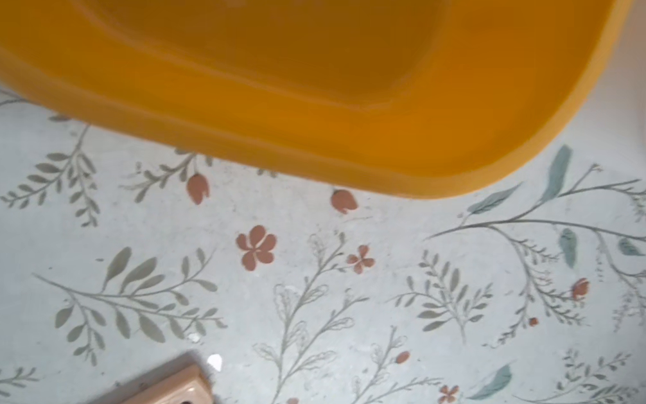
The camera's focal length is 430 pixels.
Could you estimate how far point column 588, row 364 is from the camera? 9.0in
Could you estimate how far point column 350, row 85 is from the camera? 6.4in
Could you estimate how far point column 159, row 240 is from the camera? 6.4in
Could you estimate how far point column 551, row 238 is from the camera? 7.9in
Could you estimate how far point column 263, row 383 is from the camera? 7.4in
